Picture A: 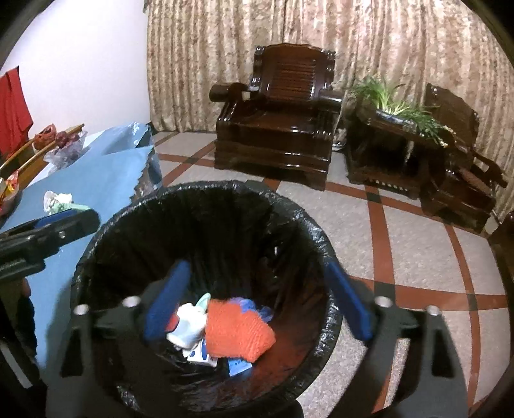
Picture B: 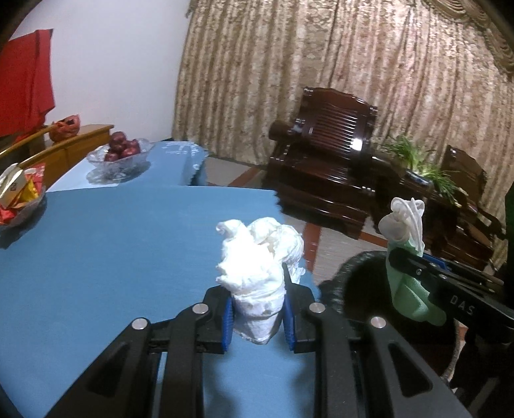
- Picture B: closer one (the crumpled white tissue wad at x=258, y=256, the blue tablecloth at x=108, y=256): the crumpled white tissue wad
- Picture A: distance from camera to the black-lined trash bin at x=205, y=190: 30.5 cm
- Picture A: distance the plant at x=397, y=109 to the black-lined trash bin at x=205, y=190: 139.2 cm
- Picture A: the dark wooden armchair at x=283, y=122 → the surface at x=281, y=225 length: 115.6 cm
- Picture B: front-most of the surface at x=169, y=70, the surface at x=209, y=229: the surface at x=209, y=229
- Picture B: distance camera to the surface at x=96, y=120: 122.4 cm
